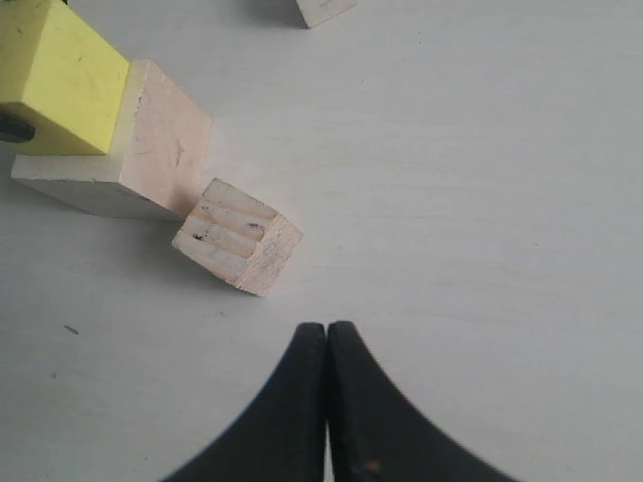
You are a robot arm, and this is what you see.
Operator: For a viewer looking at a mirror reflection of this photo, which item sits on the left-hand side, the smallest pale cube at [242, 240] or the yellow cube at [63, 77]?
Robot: the smallest pale cube
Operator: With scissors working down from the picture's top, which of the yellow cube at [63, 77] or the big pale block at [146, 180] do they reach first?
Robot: the yellow cube
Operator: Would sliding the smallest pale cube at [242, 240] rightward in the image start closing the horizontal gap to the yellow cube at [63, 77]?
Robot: no
